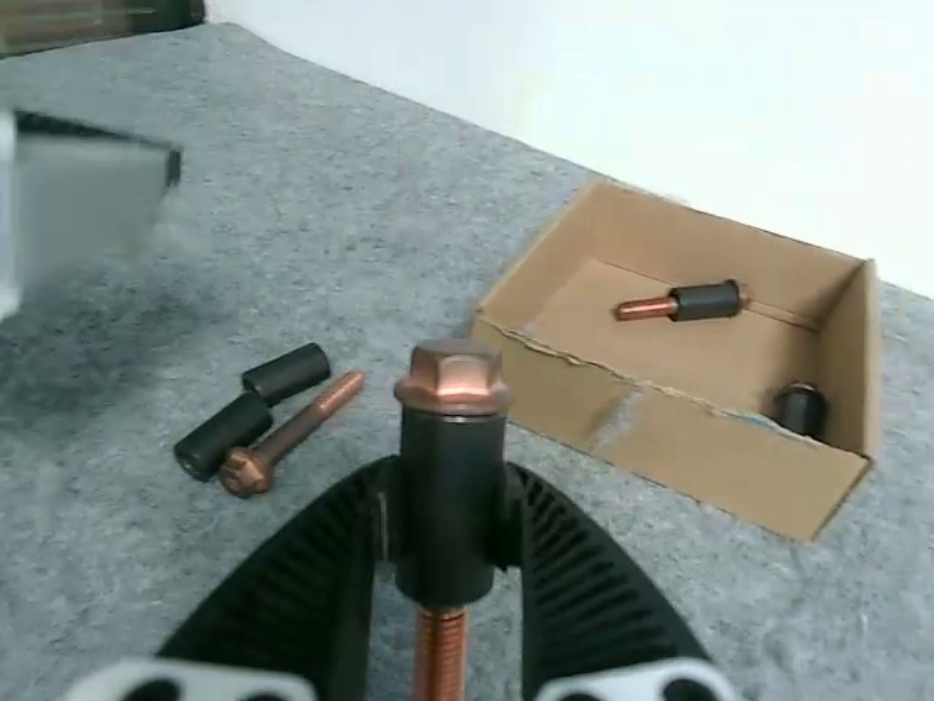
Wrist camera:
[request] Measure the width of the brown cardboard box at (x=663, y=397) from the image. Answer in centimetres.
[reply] 14.9 centimetres
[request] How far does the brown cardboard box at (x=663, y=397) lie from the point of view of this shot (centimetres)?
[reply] 23.8 centimetres
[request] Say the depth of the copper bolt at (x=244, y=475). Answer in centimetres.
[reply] 23.5 centimetres
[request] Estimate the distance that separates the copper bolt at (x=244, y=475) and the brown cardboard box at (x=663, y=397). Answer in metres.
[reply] 0.152 metres
